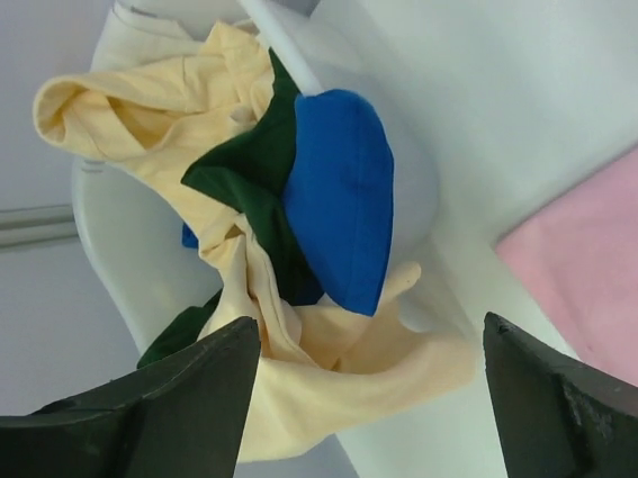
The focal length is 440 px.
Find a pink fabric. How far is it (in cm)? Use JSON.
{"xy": [619, 259], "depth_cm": 29.3}
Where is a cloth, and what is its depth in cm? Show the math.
Position in the image: (339, 190)
Edges: (334, 300), (342, 90)
Size in pixels = sqrt((342 - 334)**2 + (300 - 90)**2) = 210 px
Real size ~ 11.0 cm
Distance = focal length * real size / size in pixels = 440 * 11.0 / 210 = 23.0 cm
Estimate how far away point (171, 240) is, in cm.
50.7
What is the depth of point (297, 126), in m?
0.23
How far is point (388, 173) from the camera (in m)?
0.22
